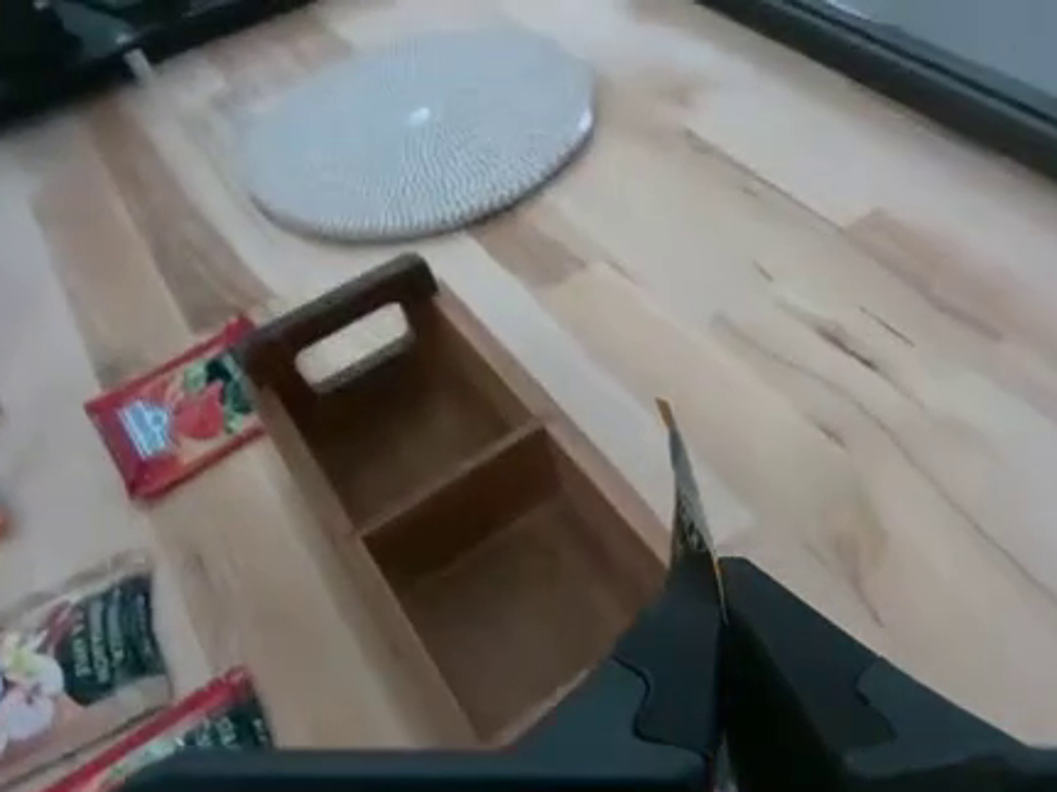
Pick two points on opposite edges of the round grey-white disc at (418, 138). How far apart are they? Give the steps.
Real size ≈ 19.2 cm
Opposite edges: (252, 192), (592, 82)
Apparent size = √((592 − 252)² + (192 − 82)²) = 357 px
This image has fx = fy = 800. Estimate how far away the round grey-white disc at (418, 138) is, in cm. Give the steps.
Distance from the camera = focal length × real size ÷ apparent size = 800 × 19.2 ÷ 357 = 43.0 cm
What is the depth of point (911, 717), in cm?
6.4
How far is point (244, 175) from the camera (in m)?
0.427
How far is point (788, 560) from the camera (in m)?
0.264
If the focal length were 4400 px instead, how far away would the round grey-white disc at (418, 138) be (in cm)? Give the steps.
Distance from the camera = focal length × real size ÷ apparent size = 4400 × 19.2 ÷ 357 = 236.6 cm
